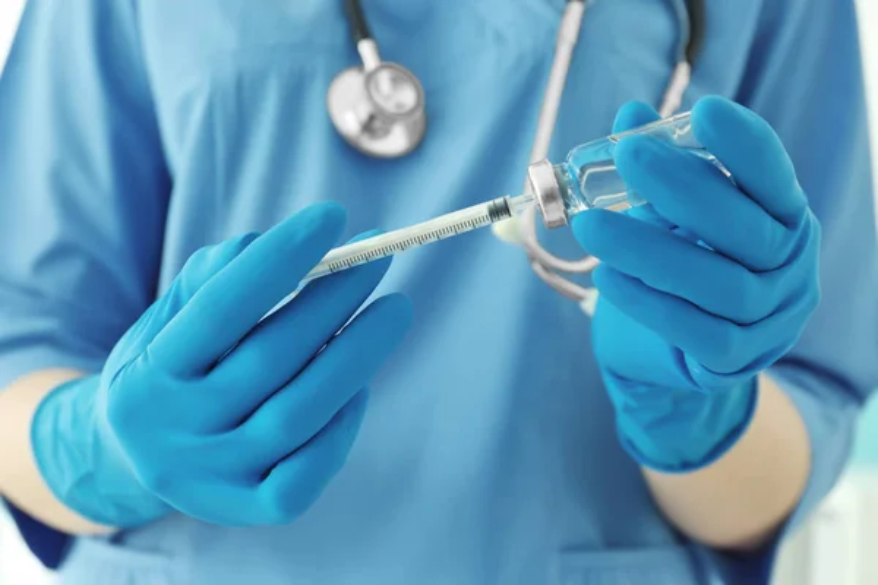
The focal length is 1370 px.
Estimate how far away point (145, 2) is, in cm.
61.5
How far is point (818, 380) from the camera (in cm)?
66.6
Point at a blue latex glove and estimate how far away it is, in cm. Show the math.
Location: (223, 394)
Edge pixels: (68, 505), (387, 265)
Size in pixels = √((387 - 68)² + (505 - 265)²) = 399 px
Physical size ≈ 14.9 cm
Depth = focal length × physical size / size in pixels = 1370 × 14.9 / 399 = 51.2 cm
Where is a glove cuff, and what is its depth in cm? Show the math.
Location: (87, 459)
Edge pixels: (46, 397), (130, 525)
Size in pixels = √((130 - 46)² + (525 - 397)²) = 153 px
Physical size ≈ 6.4 cm
Depth = focal length × physical size / size in pixels = 1370 × 6.4 / 153 = 57.3 cm
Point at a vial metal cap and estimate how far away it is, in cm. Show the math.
Location: (548, 193)
Edge pixels: (537, 161), (558, 227)
Size in pixels = √((558 - 537)² + (227 - 161)²) = 69 px
Physical size ≈ 2.4 cm
Depth = focal length × physical size / size in pixels = 1370 × 2.4 / 69 = 47.7 cm
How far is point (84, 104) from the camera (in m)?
0.625
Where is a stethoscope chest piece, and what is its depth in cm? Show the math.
Location: (378, 108)
Edge pixels: (335, 78), (422, 139)
Size in pixels = √((422 - 335)² + (139 - 78)²) = 106 px
Physical size ≈ 4.6 cm
Depth = focal length × physical size / size in pixels = 1370 × 4.6 / 106 = 59.5 cm
